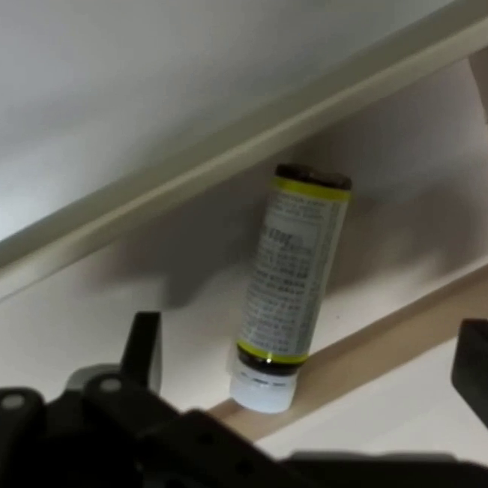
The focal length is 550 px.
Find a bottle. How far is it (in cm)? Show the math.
Pixel: (310, 192)
Edges: (258, 411), (316, 170)
Apparent size = sqrt((316 - 258)**2 + (411 - 170)**2) = 248 px
Physical size ~ 8.1 cm
Depth = focal length * physical size / apparent size = 550 * 8.1 / 248 = 18.0 cm
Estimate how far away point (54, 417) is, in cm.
11.2
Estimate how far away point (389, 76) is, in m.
0.160
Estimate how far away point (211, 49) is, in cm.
17.0
